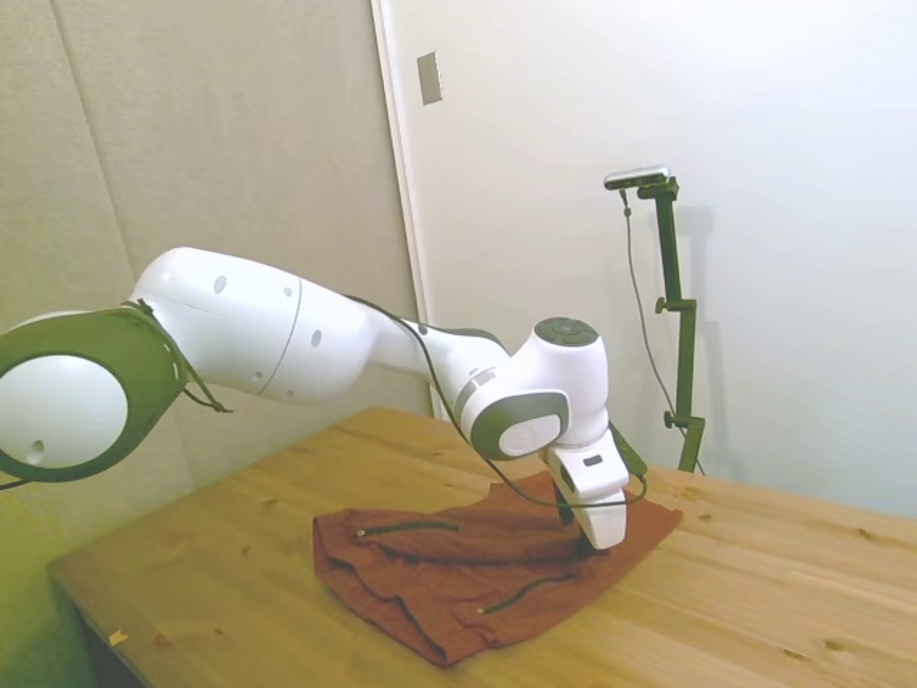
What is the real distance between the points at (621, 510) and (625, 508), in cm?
0.6
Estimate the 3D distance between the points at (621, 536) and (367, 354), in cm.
36.6
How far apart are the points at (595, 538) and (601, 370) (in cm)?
19.4
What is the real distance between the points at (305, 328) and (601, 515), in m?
0.385
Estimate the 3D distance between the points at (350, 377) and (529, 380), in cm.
19.0
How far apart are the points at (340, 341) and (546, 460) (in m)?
0.322
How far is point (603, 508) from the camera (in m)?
0.619
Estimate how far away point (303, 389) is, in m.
0.457
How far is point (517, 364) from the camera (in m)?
0.584
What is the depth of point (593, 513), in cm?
61.8
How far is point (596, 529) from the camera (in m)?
0.624
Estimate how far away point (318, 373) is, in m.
0.454
